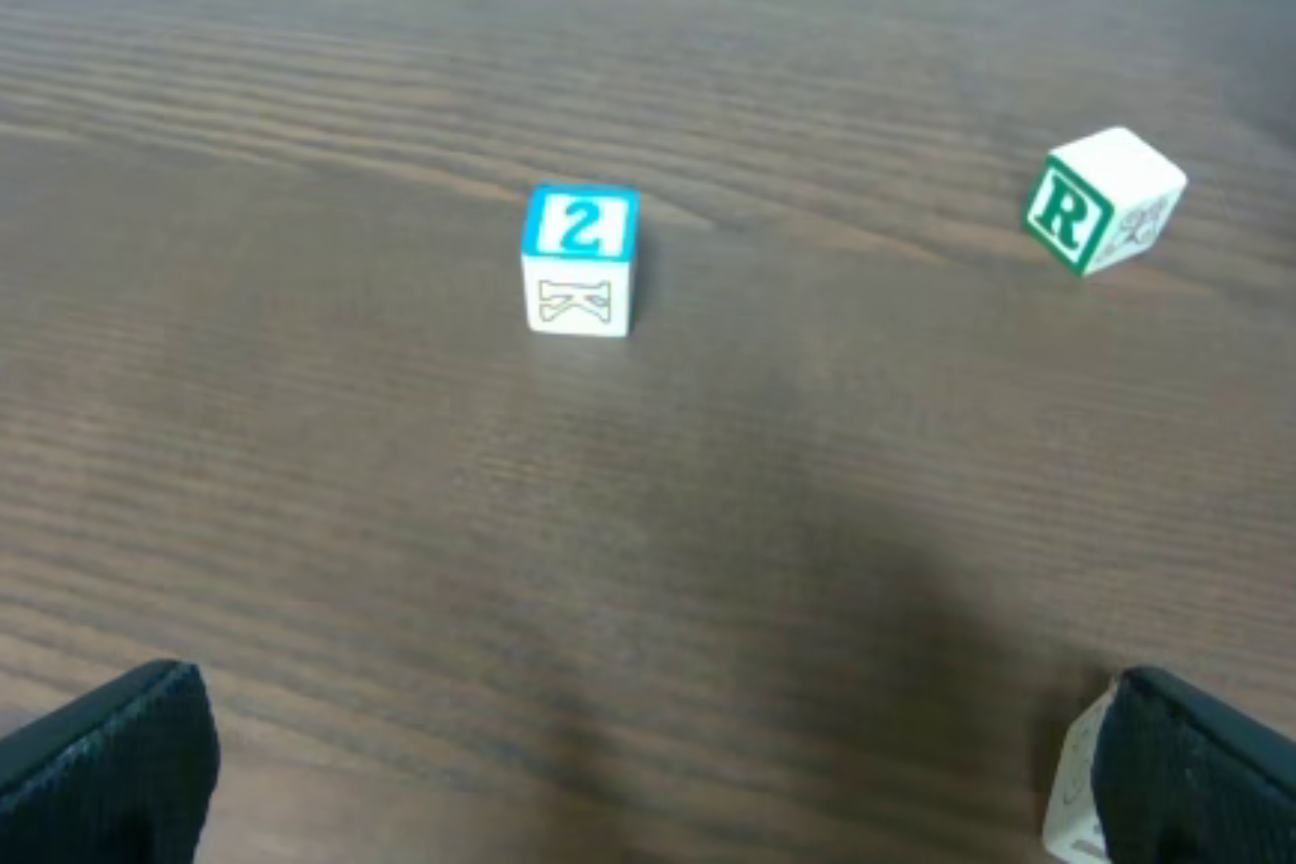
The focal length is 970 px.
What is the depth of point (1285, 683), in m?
0.221
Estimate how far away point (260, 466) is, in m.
0.248
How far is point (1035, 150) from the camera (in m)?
0.340
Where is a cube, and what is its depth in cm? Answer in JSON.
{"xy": [1074, 832], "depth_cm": 18.9}
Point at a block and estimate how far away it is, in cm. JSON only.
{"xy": [1106, 195], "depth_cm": 28.1}
